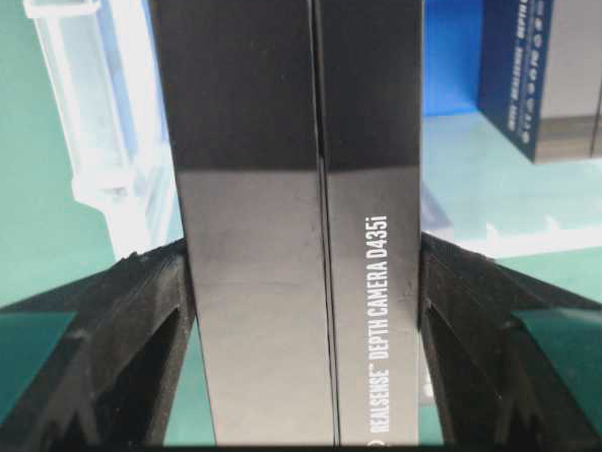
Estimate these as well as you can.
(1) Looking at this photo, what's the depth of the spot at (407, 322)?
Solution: 16.2 cm
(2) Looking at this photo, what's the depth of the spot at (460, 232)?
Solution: 31.4 cm
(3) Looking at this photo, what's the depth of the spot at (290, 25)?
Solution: 13.4 cm
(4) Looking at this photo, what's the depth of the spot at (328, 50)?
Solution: 13.7 cm
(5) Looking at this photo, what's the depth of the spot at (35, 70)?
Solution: 39.2 cm
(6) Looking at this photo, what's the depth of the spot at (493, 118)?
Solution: 38.6 cm
